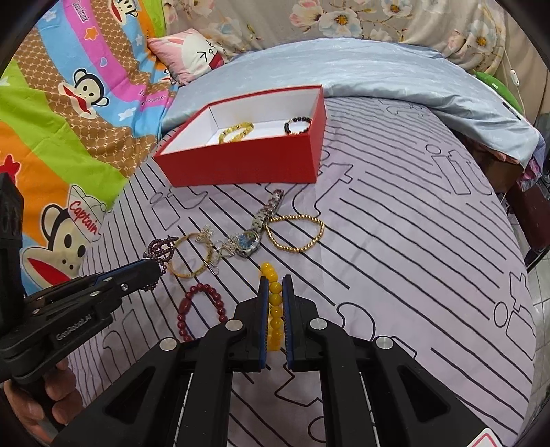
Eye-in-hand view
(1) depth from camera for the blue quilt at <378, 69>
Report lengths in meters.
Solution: 0.42
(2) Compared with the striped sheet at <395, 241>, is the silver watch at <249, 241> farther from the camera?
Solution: Yes.
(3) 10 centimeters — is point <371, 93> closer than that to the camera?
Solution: No.
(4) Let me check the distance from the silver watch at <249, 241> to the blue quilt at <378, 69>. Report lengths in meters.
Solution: 0.60
